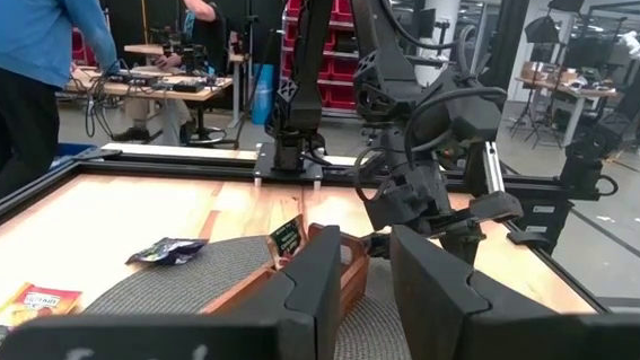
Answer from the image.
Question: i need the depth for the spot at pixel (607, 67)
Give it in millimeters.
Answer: 3804 mm.

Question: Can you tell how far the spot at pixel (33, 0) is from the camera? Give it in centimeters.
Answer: 141.1 cm.

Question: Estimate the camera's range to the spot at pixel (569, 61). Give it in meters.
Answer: 3.956 m.

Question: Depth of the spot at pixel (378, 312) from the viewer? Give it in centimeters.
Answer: 37.7 cm.

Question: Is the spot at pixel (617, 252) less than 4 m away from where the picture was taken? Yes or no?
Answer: Yes.

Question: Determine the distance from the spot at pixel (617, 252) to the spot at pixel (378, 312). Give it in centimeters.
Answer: 259.1 cm.

